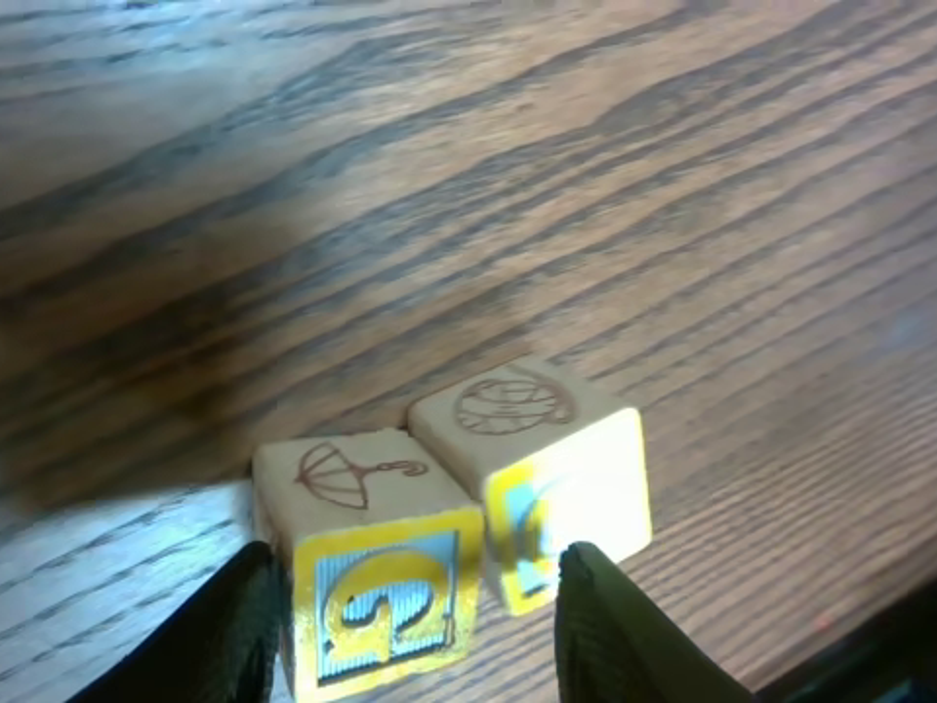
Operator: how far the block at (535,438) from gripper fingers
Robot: Approx. 3.0 cm
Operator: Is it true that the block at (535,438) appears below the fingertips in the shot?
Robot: No
